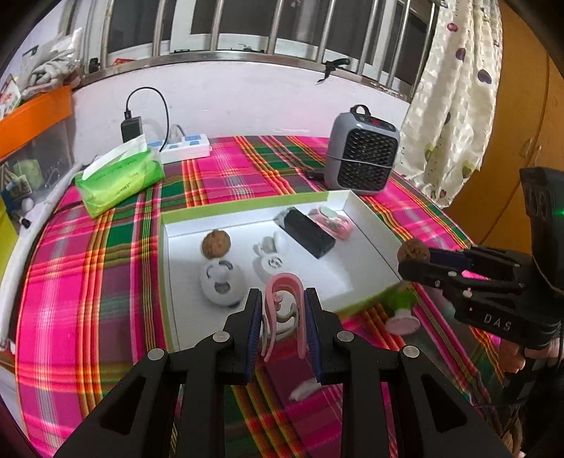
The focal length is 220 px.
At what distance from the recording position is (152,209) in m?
0.250

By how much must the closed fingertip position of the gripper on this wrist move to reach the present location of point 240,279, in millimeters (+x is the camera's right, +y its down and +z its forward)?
(-36, 0, 51)

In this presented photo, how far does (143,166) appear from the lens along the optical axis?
260 mm

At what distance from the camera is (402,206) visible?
35.0 cm

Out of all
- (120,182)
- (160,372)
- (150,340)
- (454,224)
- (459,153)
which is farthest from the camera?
(459,153)

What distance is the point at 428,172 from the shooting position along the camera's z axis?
69.2 cm

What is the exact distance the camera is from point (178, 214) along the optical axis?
0.205m

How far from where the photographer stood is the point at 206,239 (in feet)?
0.650

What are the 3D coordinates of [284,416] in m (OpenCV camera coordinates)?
(0.002, 0.128, 0.119)

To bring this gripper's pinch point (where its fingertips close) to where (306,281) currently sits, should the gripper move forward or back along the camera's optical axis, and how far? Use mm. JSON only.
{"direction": "forward", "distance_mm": 79}

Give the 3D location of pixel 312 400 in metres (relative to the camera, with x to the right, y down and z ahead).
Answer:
(0.023, 0.121, 0.130)

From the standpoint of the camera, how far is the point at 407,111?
60.3 centimetres

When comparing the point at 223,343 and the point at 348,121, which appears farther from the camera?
the point at 348,121

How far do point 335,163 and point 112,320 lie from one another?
33.8cm

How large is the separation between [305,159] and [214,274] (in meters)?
0.343

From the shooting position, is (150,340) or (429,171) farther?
(429,171)

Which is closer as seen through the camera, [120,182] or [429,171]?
[120,182]

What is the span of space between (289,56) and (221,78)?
0.206 meters

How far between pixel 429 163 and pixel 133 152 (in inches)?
35.63

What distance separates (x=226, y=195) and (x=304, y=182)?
134 mm

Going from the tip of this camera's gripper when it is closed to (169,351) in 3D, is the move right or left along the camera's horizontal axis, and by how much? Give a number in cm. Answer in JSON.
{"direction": "left", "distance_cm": 6.9}

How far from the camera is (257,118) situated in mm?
499

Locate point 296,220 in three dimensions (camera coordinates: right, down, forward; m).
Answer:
(0.016, -0.022, 0.241)

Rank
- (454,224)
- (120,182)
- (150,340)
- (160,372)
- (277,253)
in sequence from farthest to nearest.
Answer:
(454,224) → (120,182) → (277,253) → (150,340) → (160,372)

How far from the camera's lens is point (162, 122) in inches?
16.22

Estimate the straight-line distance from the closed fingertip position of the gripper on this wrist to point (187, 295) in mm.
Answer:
96

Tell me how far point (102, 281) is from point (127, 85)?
454mm
